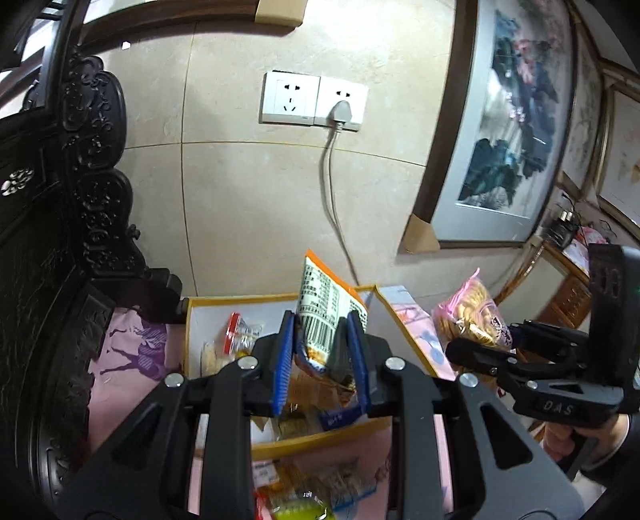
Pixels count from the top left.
Input: Camera-to-pixel (x=338, y=344) range (m)? Tell me briefly.
Output: Around 0.114 meters.
Input: Camera-to-pixel (x=178, y=162) range (m)? Tell me briefly.
Output: Around 0.342 meters.
Input: Camera-to-pixel (x=195, y=79) range (m)? Tell me briefly.
Output: Around 0.272 meters.
Input: Camera-to-pixel (x=323, y=237) range (m)? Tell me briefly.
Output: Around 0.510 meters.
